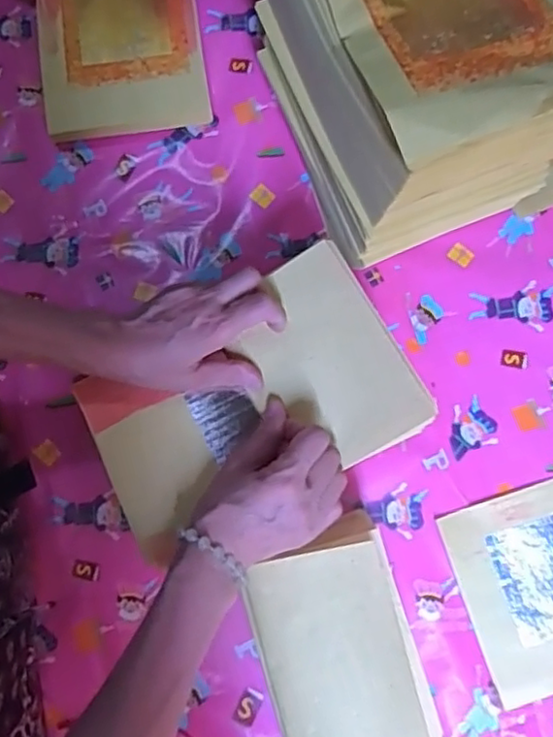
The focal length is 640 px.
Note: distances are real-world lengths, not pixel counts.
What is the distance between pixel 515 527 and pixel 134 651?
346 mm

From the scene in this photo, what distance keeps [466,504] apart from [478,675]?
13.8 centimetres

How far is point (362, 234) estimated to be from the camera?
0.519 metres

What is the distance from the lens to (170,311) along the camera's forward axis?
0.466 m

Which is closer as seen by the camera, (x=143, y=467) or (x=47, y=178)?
(x=143, y=467)

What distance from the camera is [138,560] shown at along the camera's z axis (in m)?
0.588

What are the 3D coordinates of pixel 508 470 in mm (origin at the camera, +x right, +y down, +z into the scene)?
(206, 88, 598)

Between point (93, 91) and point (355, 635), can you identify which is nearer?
point (355, 635)

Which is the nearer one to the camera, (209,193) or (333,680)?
(333,680)

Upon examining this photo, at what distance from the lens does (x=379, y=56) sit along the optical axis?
39.9 centimetres

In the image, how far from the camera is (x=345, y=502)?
1.931ft

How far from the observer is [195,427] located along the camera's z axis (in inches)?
19.85

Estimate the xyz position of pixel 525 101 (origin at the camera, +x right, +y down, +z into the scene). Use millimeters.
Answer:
(148, -160, 373)

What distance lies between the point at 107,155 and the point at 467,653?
55.8 cm

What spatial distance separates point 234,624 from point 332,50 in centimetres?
47.1

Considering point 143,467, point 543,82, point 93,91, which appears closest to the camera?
point 543,82

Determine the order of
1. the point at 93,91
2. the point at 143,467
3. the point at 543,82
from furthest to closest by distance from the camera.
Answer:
the point at 93,91 > the point at 143,467 > the point at 543,82

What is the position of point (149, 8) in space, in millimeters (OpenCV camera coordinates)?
(-126, -357, 594)

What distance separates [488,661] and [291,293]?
35.7 cm

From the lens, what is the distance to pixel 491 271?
0.610 metres

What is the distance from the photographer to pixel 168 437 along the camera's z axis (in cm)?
50.2

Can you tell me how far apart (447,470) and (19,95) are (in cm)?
54.9

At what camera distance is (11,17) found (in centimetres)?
61.6
